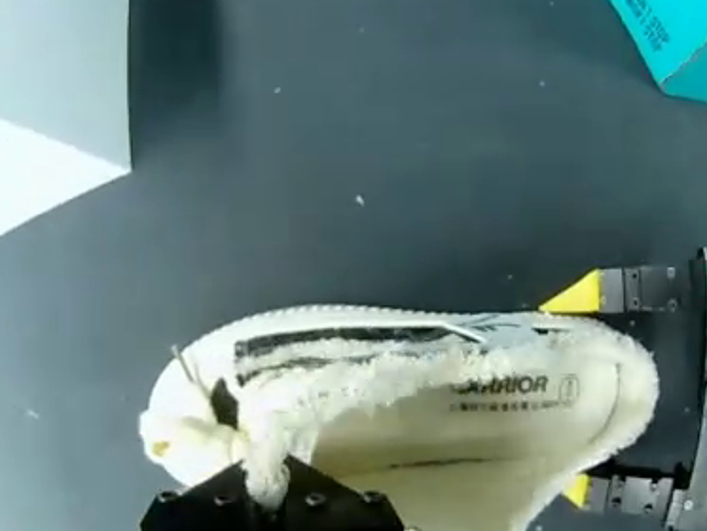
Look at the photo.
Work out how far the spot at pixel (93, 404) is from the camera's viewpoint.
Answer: Somewhere near 231 mm.
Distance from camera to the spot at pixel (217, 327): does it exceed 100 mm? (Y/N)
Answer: Y
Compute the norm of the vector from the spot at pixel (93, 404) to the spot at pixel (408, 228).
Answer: About 246 mm.
